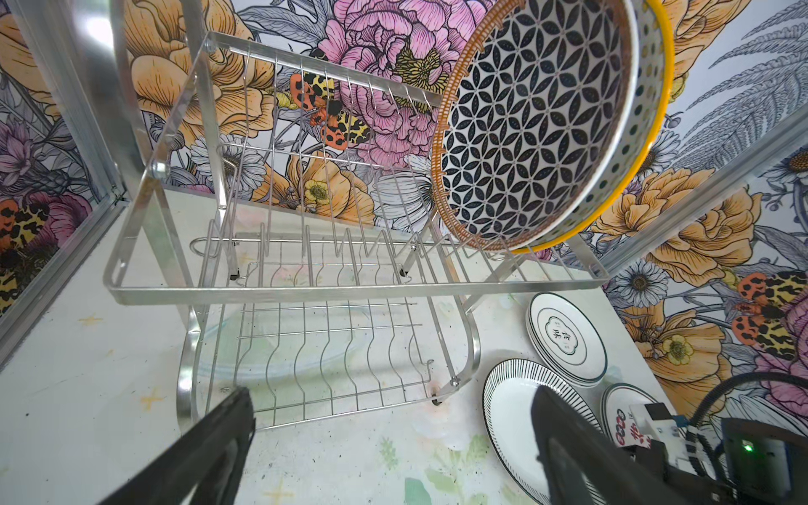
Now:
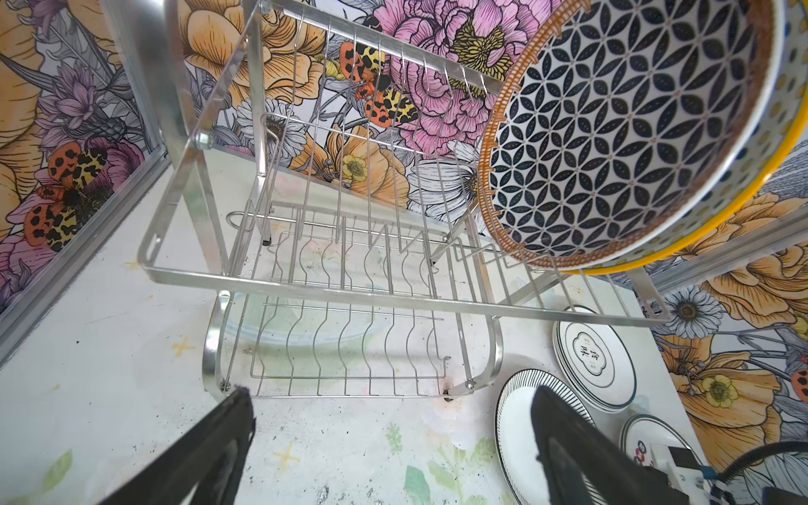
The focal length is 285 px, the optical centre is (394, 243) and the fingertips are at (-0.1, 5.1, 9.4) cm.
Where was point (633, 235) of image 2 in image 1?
[563, 207]
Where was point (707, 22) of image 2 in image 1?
[589, 29]
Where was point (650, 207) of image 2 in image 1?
[574, 183]
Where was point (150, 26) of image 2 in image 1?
[98, 66]
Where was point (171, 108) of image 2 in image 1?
[125, 148]
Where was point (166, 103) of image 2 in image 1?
[118, 143]
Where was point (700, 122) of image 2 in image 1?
[598, 108]
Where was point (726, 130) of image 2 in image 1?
[615, 111]
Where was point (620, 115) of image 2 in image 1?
[540, 111]
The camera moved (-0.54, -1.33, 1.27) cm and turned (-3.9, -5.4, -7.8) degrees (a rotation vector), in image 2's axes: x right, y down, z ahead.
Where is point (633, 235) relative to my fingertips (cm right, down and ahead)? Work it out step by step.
Same point in image 1: (563, 207)
Lens distortion: small
With the camera's turn undone = (563, 207) rotated by (3.9, 5.4, 7.8) degrees = (608, 211)
Disparity in x = 608 - 633 = -25 px
Pixels from centre = 608 - 394 = 214 px
Depth = (focal length · move right - pixels from centre · move ahead) / disparity = (285 · (-0.54) - 214 · 1.27) / (-25) = (-153.9 - 271.78) / (-25) = -425.68 / (-25) = 17.0 cm
Right of the camera = (x - centre x) · depth / focal length = (633 - 394) · 17.0 / 285 = 14.3 cm
Down from the camera = (y - centre y) · depth / focal length = (235 - 243) · 17.0 / 285 = -0.5 cm
Offset = (right, down, depth) - fingertips = (14.3, -0.5, 17.0) - (-0.1, 5.1, 9.4) = (14.4, -5.6, 7.6) cm
Would the fingertips close on that exact spot? no
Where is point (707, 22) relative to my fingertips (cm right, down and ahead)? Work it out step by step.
Same point in image 1: (589, 29)
Lens distortion: small, but non-square pixels can throw off triangulation
Depth by eye ≈ 15.6 cm
Right of the camera ≈ 17.2 cm
Down from the camera ≈ -11.3 cm
Offset = (right, down, depth) - fingertips = (17.2, -11.3, 15.6) - (-0.1, 5.1, 9.4) = (17.3, -16.4, 6.2) cm
Would the fingertips close on that exact spot? no
